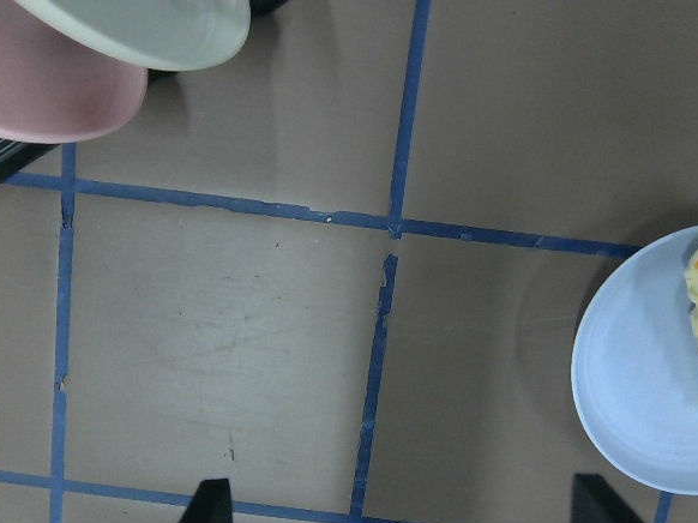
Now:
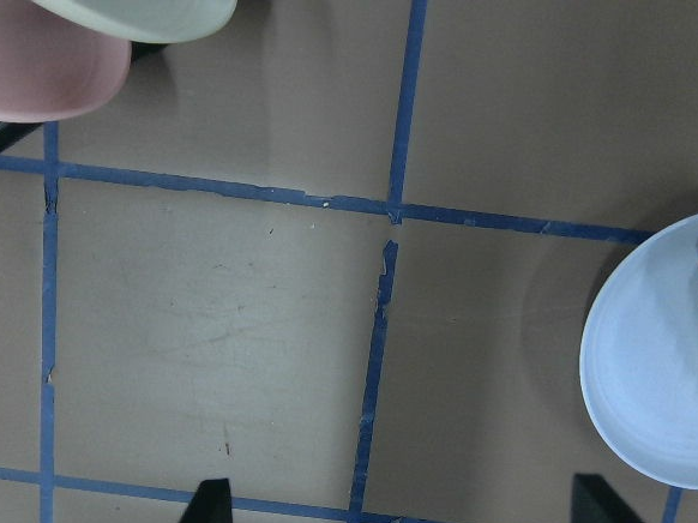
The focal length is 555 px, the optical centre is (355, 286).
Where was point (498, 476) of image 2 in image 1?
[494, 482]
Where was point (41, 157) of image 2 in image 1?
[59, 174]
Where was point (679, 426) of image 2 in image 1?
[668, 433]
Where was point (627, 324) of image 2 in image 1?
[617, 334]
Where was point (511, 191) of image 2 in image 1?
[505, 207]
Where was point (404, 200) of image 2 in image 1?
[404, 216]
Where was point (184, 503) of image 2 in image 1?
[187, 505]
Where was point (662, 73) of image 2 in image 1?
[647, 97]
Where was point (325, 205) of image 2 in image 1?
[328, 220]
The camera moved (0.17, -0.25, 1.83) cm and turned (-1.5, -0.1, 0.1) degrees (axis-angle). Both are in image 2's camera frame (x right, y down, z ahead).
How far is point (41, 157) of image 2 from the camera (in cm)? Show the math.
Same point in image 1: (59, 174)
Lens distortion: small
Corrected for the turn = (59, 174) rotated by (1.5, 0.1, -0.1) degrees = (58, 159)
Disparity in x = 58 − 41 = 17 px
Pixels from centre = 58 − 355 = -297 px
Depth = (focal length × move right − pixels from centre × move ahead) / disparity = (555 × 0.17 − (-297) × 1.83) / 17 = (94.35 − (-543.51)) / 17 = 637.86 / 17 = 37.5 cm
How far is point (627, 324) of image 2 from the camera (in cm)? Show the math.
Same point in image 1: (617, 334)
Lens distortion: small
Corrected for the turn = (617, 334) rotated by (1.5, 0.1, -0.1) degrees = (618, 319)
Disparity in x = 618 − 627 = -9 px, too small to triangulate
Estimated depth ≈ 39.4 cm
